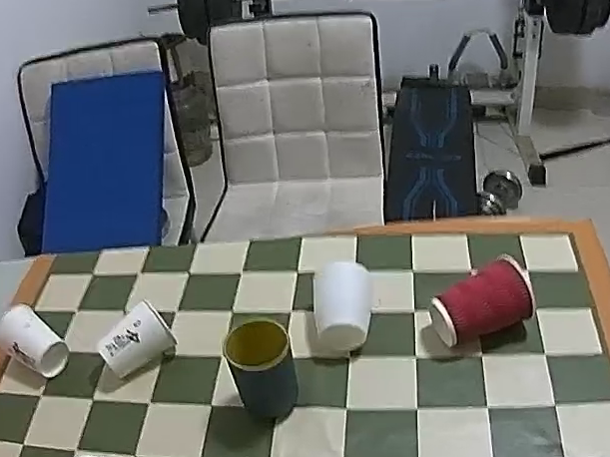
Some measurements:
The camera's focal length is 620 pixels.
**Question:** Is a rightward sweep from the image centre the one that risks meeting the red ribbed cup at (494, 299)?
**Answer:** yes

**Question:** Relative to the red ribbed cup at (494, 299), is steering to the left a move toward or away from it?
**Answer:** away from

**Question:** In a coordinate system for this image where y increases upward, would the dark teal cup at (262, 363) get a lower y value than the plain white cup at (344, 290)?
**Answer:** yes

